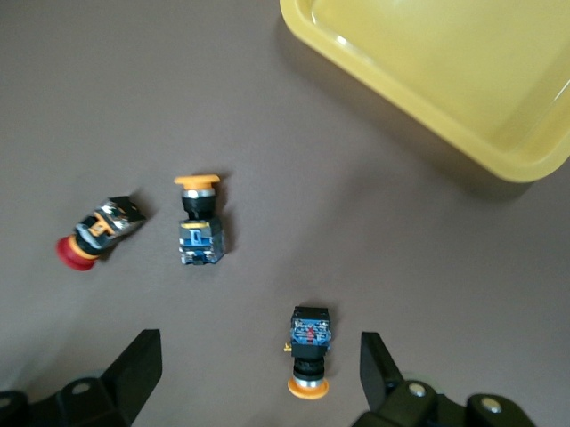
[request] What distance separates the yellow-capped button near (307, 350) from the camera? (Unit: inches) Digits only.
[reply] 12.2
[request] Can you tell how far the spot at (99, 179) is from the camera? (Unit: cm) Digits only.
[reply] 33.6
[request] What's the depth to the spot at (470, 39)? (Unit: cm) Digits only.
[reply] 28.7
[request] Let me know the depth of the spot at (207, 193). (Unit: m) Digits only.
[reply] 0.300
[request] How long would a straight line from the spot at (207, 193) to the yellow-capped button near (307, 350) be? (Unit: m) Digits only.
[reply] 0.166
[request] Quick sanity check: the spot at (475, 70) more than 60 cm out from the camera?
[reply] no
